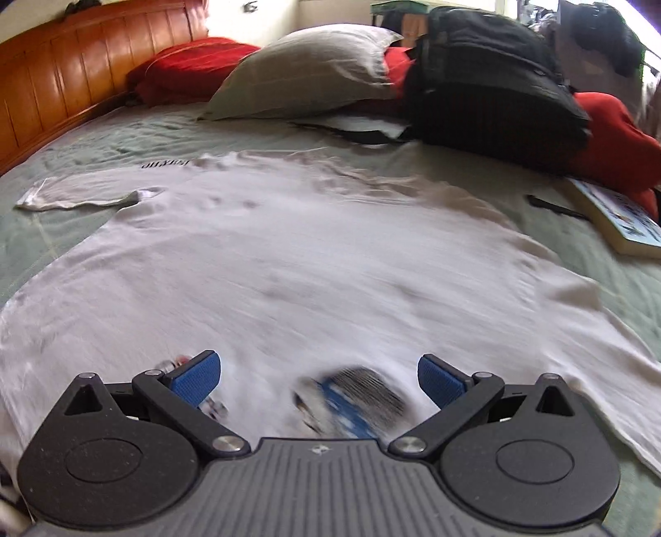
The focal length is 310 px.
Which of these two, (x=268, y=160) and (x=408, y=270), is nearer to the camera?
(x=408, y=270)

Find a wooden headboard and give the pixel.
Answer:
(62, 79)

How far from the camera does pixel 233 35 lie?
1.45m

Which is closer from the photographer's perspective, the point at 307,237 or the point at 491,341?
the point at 491,341

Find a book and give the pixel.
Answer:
(620, 223)

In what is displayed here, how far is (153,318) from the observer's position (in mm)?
209

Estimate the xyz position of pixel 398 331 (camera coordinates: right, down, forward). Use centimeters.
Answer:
(5.2, 3.1, 20.1)

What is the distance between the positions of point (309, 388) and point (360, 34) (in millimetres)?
885

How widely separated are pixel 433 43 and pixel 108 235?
572 millimetres

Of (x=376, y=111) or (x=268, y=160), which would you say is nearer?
(x=268, y=160)

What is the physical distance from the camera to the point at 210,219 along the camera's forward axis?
11.62 inches

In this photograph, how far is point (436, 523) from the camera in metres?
0.04

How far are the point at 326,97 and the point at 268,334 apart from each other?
52.1cm

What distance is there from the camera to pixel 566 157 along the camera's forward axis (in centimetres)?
36.8

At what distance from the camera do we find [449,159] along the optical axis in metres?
0.43

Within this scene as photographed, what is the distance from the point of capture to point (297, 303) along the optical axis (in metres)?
0.22

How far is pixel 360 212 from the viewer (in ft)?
0.99

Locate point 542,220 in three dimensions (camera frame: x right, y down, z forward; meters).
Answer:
(0.286, -0.083, 0.315)

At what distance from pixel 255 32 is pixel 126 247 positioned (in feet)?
7.21
